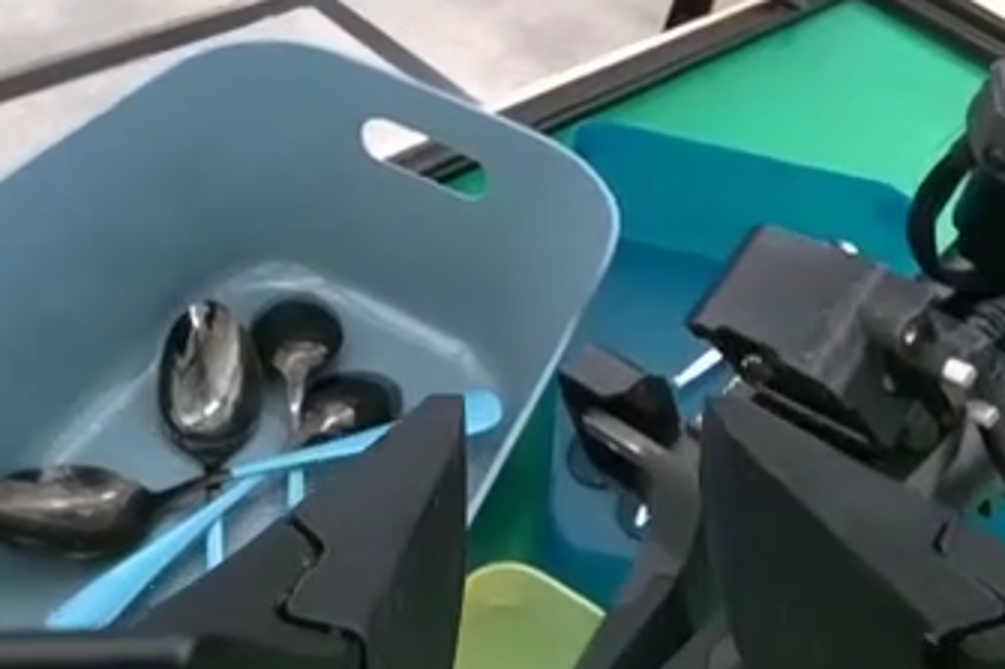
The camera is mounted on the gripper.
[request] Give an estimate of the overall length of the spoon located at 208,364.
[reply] The longest measurement of the spoon located at 208,364 is around 68 mm.
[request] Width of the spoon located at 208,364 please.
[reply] In reality, the spoon located at 208,364 is 39 mm wide.
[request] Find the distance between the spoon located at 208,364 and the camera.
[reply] The spoon located at 208,364 appears at a camera distance of 389 mm.
